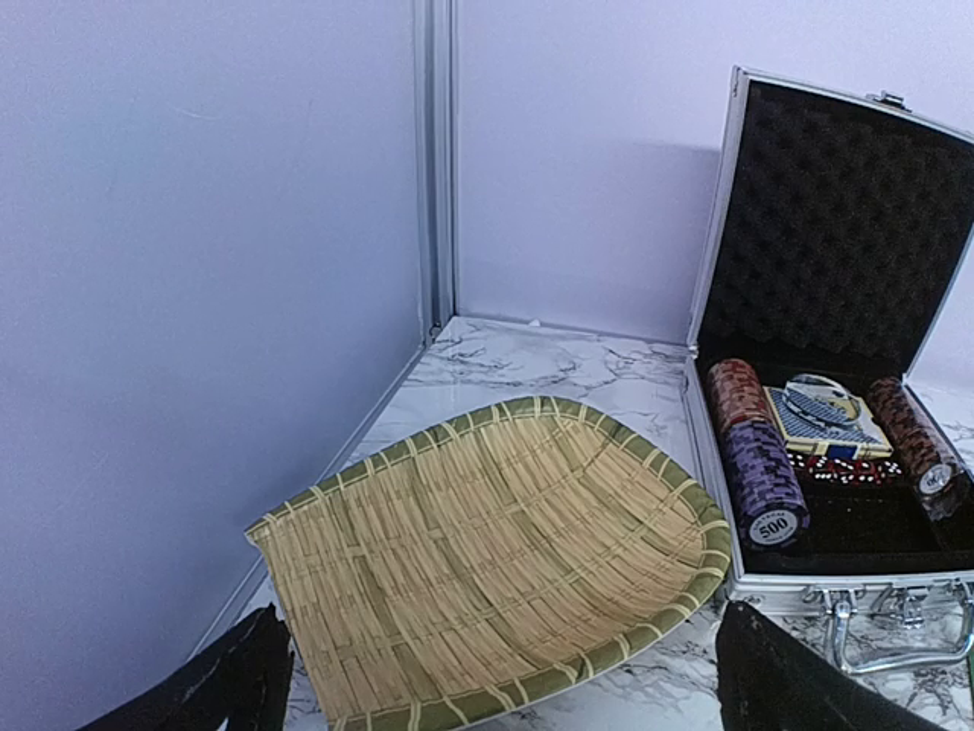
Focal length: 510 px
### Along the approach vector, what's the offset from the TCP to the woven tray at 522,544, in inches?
I'd say 5.2 in.

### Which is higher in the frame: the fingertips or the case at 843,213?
The case at 843,213 is higher in the frame.

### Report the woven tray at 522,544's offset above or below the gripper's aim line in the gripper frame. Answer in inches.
It's 3.8 in down.

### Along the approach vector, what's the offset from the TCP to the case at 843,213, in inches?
I'd say 9.3 in.

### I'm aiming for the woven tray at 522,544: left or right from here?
Right.

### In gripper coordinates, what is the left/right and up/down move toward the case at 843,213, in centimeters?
Move 23.0 cm right and 7.0 cm up.

